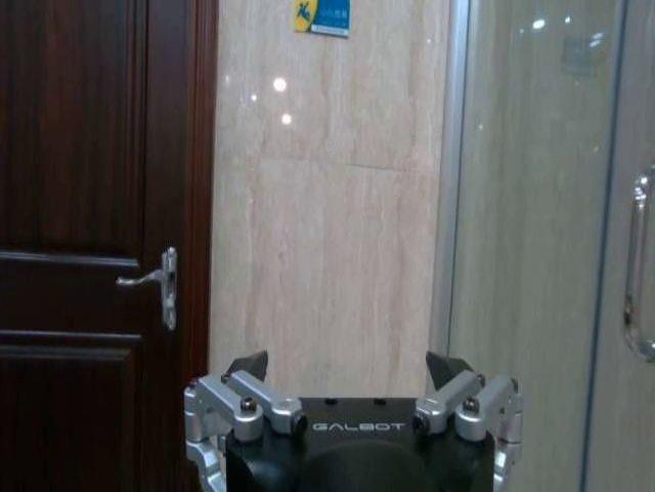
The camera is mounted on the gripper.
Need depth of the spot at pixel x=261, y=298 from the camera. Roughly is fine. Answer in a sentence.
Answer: The spot at pixel x=261, y=298 has a depth from the camera of 0.75 meters.
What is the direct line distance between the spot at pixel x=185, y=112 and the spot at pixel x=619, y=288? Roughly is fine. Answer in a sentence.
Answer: The distance separating the spot at pixel x=185, y=112 and the spot at pixel x=619, y=288 is roughly 0.77 meters.
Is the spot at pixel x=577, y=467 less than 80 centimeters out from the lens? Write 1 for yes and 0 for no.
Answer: 1
